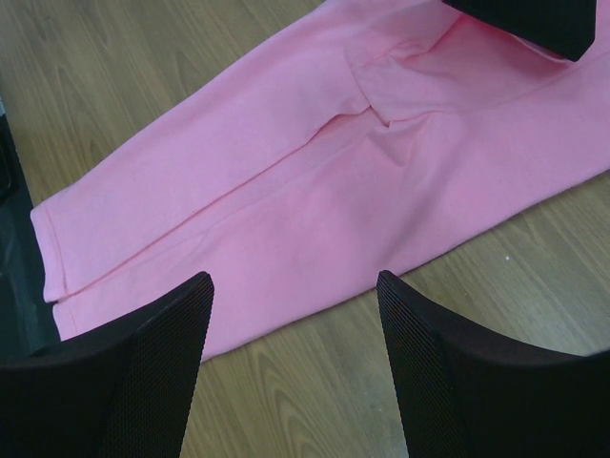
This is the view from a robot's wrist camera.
Does the TCP fall short of the pink cloth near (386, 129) after 10 in along its heading?
no
does the gripper's pointing line pass within 1.6 in of the pink cloth
no
